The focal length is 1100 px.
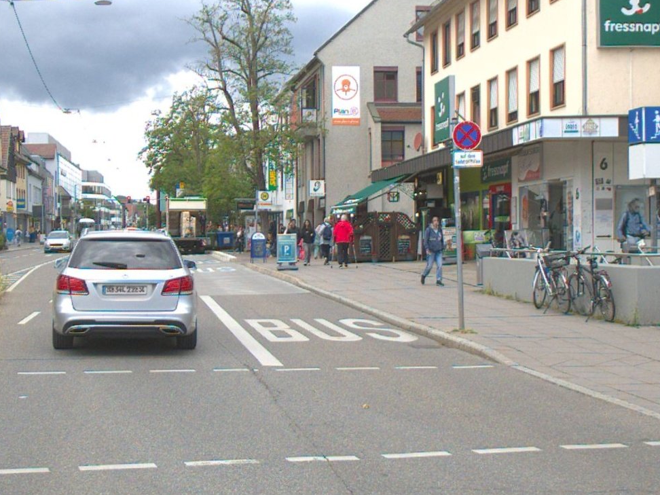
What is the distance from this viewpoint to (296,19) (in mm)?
57085

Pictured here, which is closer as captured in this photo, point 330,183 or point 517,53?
point 517,53

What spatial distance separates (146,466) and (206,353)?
6.68 m

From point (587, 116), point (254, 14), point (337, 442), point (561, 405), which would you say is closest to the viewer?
point (337, 442)

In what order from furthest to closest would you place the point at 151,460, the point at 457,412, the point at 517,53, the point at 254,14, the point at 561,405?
the point at 254,14 > the point at 517,53 > the point at 561,405 > the point at 457,412 > the point at 151,460

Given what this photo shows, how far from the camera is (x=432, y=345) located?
48.6 feet

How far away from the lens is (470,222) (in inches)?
1648

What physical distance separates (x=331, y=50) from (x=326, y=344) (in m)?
45.7

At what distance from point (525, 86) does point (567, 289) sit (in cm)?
1754

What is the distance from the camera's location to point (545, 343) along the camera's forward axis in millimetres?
14528

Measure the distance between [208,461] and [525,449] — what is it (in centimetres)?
228

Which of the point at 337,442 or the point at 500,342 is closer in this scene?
the point at 337,442

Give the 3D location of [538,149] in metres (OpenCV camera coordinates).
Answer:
(6.19, -2.78, 33.12)

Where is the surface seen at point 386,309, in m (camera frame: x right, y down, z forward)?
(1.01, 1.06, 19.88)

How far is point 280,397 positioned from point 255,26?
49376mm

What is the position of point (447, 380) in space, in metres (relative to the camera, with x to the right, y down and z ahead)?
(1.20, 1.29, 11.34)

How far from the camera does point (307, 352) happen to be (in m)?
13.8

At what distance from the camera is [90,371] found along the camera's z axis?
11490 mm

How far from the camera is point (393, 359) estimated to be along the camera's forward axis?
43.0ft

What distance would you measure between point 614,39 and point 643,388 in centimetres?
2087

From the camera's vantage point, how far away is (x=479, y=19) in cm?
4020

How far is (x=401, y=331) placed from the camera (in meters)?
16.9

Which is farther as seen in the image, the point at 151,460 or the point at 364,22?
the point at 364,22
